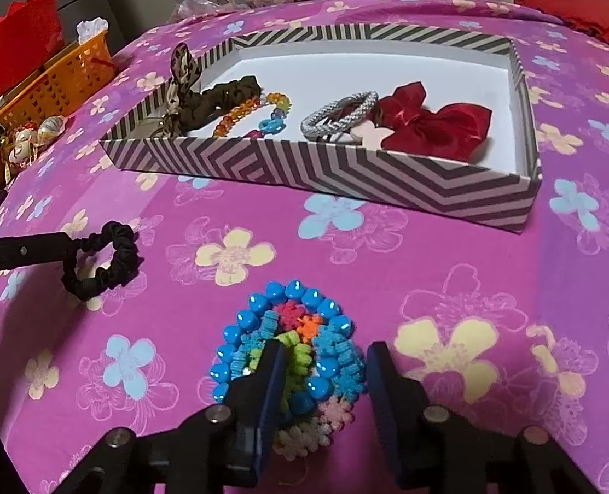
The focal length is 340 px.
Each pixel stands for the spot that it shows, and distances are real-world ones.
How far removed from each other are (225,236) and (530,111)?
0.192 metres

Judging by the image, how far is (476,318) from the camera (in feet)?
0.410

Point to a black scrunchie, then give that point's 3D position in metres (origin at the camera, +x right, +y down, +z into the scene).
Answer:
[126, 240], at (-0.116, -0.005, 0.197)

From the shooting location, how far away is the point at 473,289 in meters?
0.133

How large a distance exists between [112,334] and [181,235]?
0.074m

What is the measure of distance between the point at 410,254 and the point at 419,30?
0.255m

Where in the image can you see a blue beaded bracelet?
(282,300)

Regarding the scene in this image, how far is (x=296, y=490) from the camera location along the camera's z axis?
0.099 meters

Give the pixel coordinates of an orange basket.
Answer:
[58,76]

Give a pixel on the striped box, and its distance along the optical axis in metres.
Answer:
(315, 164), 0.171 metres

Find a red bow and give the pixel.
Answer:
(438, 123)

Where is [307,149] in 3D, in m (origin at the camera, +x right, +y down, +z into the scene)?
(0.001, -0.049, 0.164)

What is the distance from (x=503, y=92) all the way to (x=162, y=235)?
0.289 metres

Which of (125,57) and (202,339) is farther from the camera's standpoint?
(125,57)

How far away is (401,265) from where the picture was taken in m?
0.150

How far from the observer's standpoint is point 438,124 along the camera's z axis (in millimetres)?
172

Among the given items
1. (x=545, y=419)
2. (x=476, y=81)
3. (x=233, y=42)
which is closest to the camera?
(x=545, y=419)

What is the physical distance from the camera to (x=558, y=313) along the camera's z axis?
11.4 centimetres

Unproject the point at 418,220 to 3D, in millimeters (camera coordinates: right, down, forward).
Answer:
(58, -14, 164)

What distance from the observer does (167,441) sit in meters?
0.069

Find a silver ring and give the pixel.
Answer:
[340,112]

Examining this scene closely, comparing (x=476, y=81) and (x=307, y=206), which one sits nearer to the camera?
(x=307, y=206)

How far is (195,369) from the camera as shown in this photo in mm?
140
